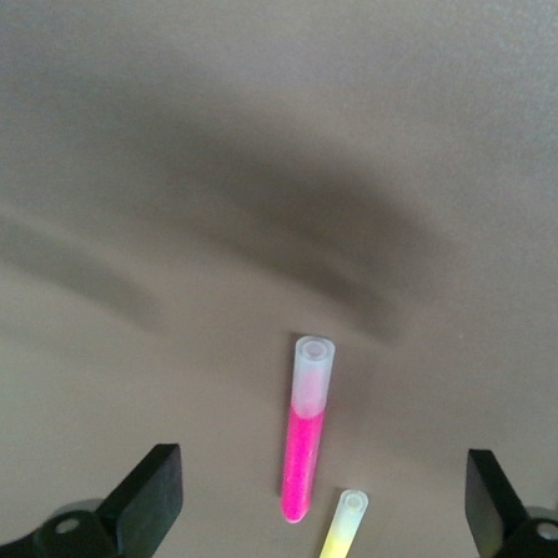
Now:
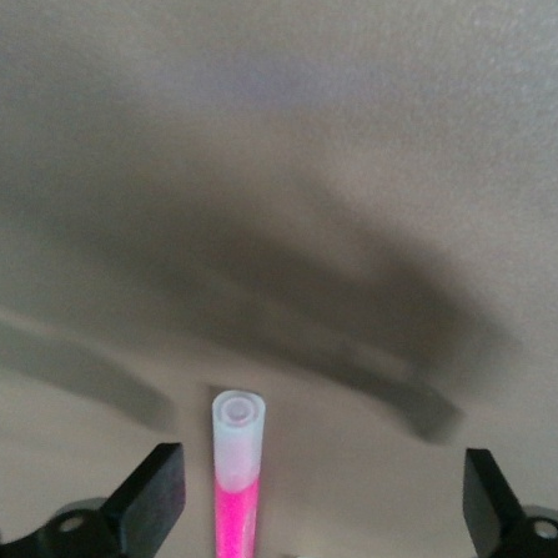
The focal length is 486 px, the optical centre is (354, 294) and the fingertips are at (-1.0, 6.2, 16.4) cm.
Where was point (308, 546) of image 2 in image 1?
[358, 476]
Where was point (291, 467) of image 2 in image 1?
[349, 402]
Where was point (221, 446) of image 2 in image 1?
[299, 377]
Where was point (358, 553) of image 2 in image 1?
[399, 484]
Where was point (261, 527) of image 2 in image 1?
[321, 456]
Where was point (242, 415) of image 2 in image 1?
[318, 353]
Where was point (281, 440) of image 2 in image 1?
[343, 377]
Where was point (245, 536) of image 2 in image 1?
[310, 461]
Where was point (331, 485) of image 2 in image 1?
[380, 418]
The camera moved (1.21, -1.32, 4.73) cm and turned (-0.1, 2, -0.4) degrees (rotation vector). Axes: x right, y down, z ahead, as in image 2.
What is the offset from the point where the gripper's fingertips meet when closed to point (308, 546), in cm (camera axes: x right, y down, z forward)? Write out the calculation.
Same point in image 1: (358, 476)
Lens distortion: small
With the camera's turn undone = (358, 476) rotated by (0.1, -2, 0.4) degrees = (340, 475)
Disparity in y = 475 - 546 = -71 px
Pixels from centre = 475 - 294 = 181 px
Depth = (focal length · move down - pixels from centre · move ahead) / disparity = (486 · (-1.32) - 181 · 4.73) / (-71) = (-641.52 - 856.13) / (-71) = -1497.65 / (-71) = 21.1 cm
Right of the camera = (x - centre x) · depth / focal length = (308 - 354) · 21.1 / 486 = -2.0 cm
Down from the camera = (y - centre y) · depth / focal length = (546 - 294) · 21.1 / 486 = 10.9 cm
From the fingertips = (right, down, depth) - fingertips = (-2.0, 10.9, 21.1) - (-1.0, 6.2, 16.4) = (-1.0, 4.7, 4.7) cm
Between the fingers? no
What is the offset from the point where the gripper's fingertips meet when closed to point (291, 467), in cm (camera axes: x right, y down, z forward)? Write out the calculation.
Same point in image 1: (349, 402)
Lens distortion: small
With the camera's turn undone = (349, 402) rotated by (0.1, -2, 0.4) degrees = (331, 401)
Disparity in y = 401 - 467 = -66 px
Pixels from centre = 401 - 294 = 107 px
Depth = (focal length · move down - pixels from centre · move ahead) / disparity = (486 · (-1.32) - 107 · 4.73) / (-66) = (-641.52 - 506.11) / (-66) = -1147.63 / (-66) = 17.4 cm
Right of the camera = (x - centre x) · depth / focal length = (291 - 354) · 17.4 / 486 = -2.3 cm
Down from the camera = (y - centre y) · depth / focal length = (467 - 294) · 17.4 / 486 = 6.2 cm
From the fingertips = (right, down, depth) - fingertips = (-2.3, 6.2, 17.4) - (-1.0, 6.2, 16.4) = (-1.3, 0.0, 1.0) cm
Between the fingers? maybe
